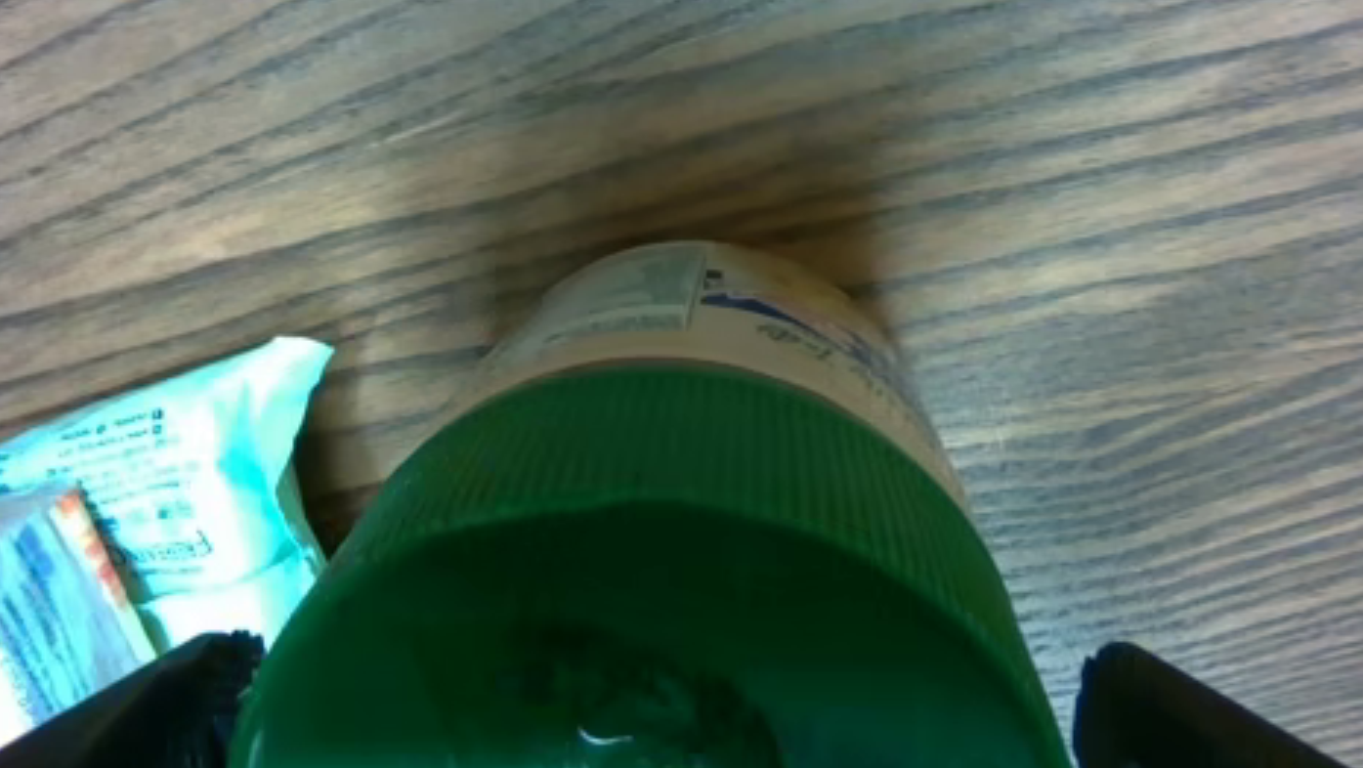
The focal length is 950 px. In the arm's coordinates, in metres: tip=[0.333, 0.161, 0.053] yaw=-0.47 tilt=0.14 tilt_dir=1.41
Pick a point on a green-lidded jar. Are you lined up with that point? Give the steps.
Green-lidded jar: at (646, 655)
Spot straight below the gripper: (692, 450)
Error right in the image ≈ -0.001 m
Error up in the image ≈ 0.021 m, ignoring height (the point only appears below the landing spot because of the viewpoint)
Image right, in the arm's axes = (cos(yaw), sin(yaw)) = (cos(-0.47), sin(-0.47)) = (0.892, -0.453)
Image up, in the arm's axes = (-sin(yaw), cos(yaw)) = (0.453, 0.892)
Move = error right * image right + error up * image up = -0.001 * (0.892, -0.453) + 0.021 * (0.453, 0.892) = (0.009, 0.019) m
New position = tip + move = (0.333, 0.161) + (0.009, 0.019) = (0.342, 0.180) m
Length of the move = sqrt(0.009^2 + 0.019^2) = 0.021 m
Lined up (within 0.02 m)? 0.021 >= 0.02, so no
